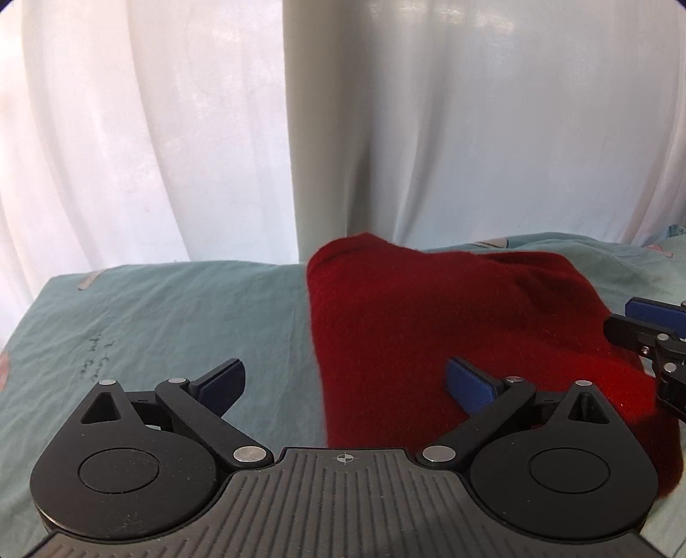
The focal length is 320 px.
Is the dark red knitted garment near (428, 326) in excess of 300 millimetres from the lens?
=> No
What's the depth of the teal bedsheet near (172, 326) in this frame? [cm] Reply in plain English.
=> The teal bedsheet near (172, 326) is at a depth of 32.3 centimetres.
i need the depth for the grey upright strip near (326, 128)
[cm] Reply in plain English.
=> The estimated depth of the grey upright strip near (326, 128) from the camera is 32.9 centimetres.
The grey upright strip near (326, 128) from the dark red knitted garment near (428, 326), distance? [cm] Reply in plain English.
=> The 3D distance between the grey upright strip near (326, 128) and the dark red knitted garment near (428, 326) comes to 25.2 centimetres.
